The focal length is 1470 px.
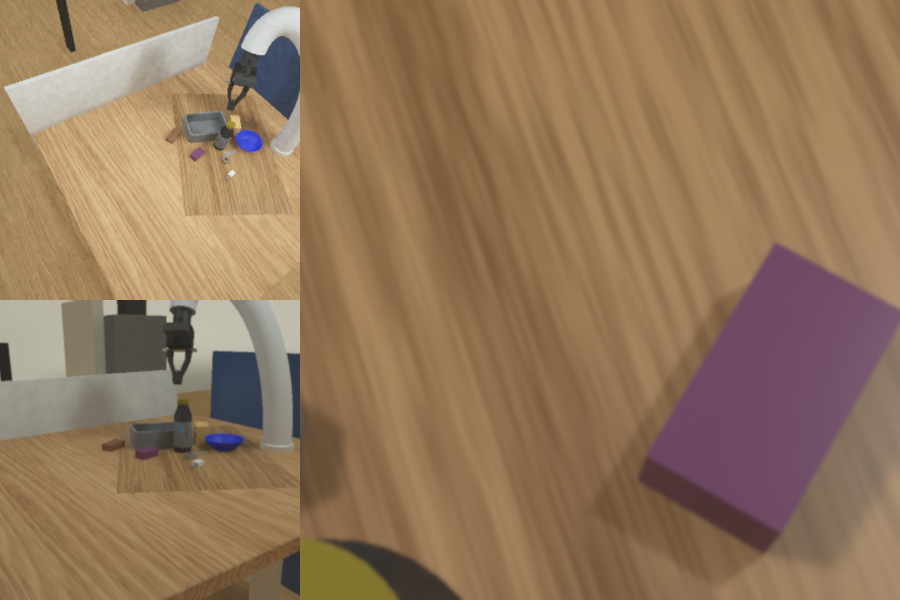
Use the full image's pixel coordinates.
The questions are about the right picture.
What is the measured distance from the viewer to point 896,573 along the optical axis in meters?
0.317

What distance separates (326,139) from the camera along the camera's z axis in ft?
1.138

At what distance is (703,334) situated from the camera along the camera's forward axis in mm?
334

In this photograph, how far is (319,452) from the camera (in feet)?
1.044

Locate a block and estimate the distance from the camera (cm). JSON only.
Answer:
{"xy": [770, 398], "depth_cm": 30.8}
